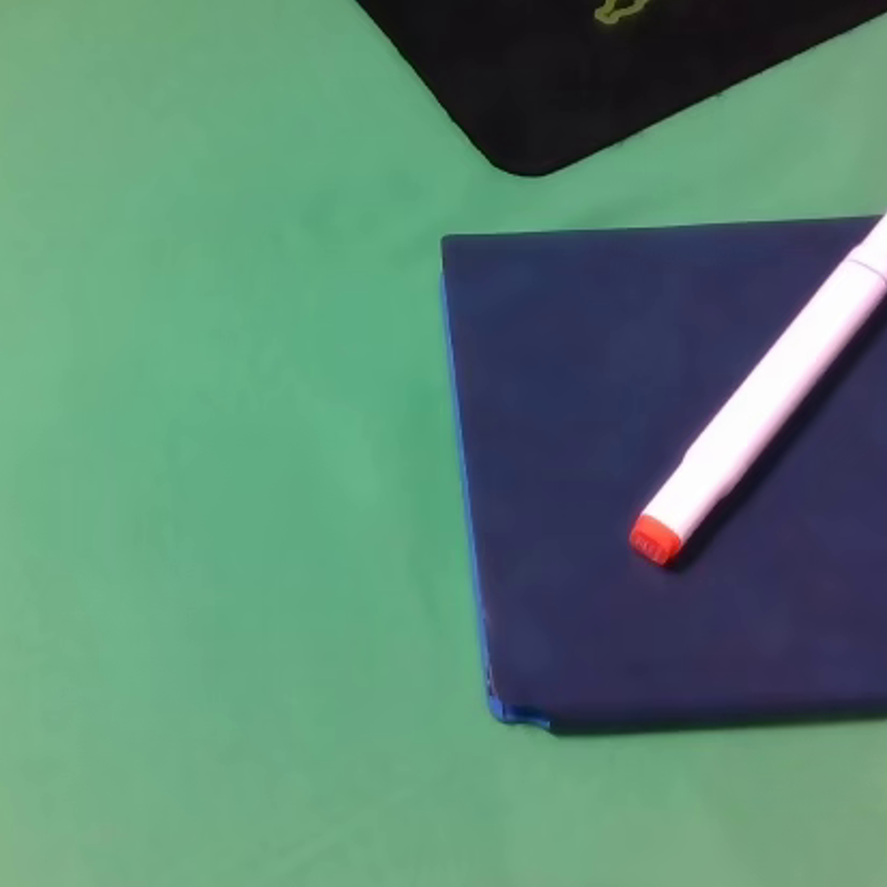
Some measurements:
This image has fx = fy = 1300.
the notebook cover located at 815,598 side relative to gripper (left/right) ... right
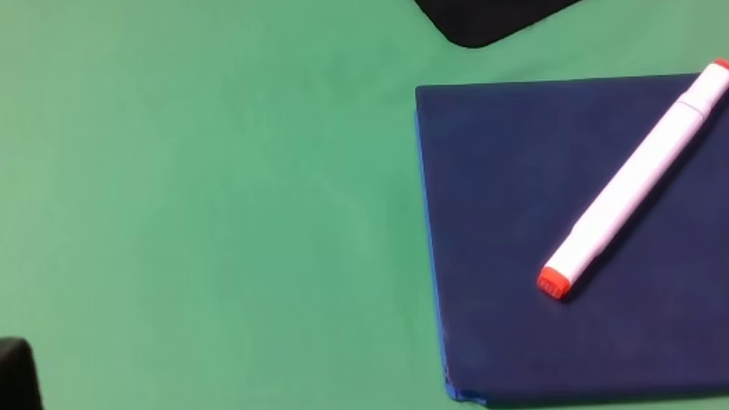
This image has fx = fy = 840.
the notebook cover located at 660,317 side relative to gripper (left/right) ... right
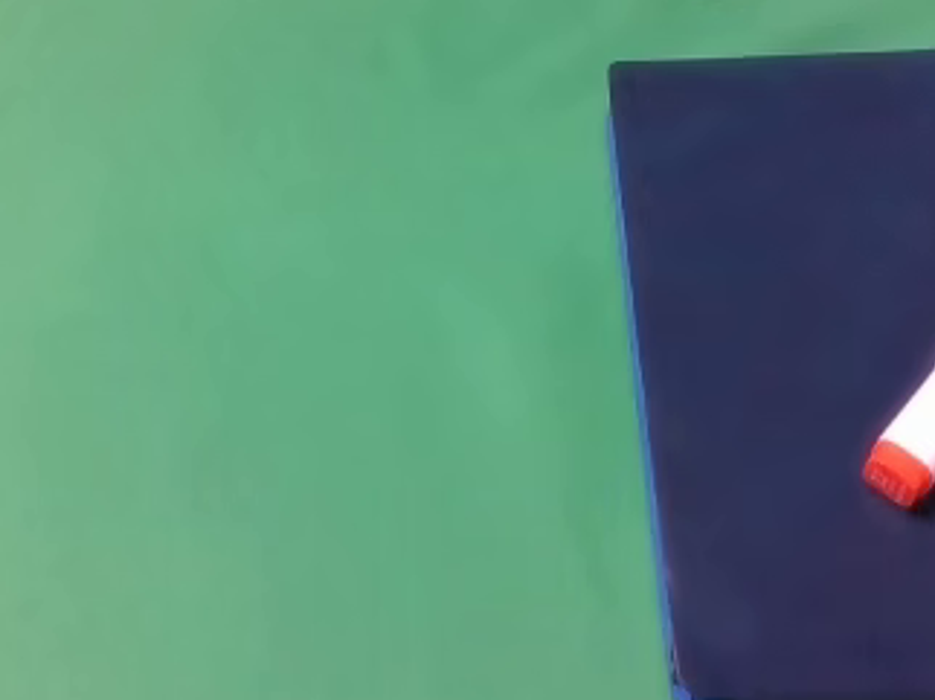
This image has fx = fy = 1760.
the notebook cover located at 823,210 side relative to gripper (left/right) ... right
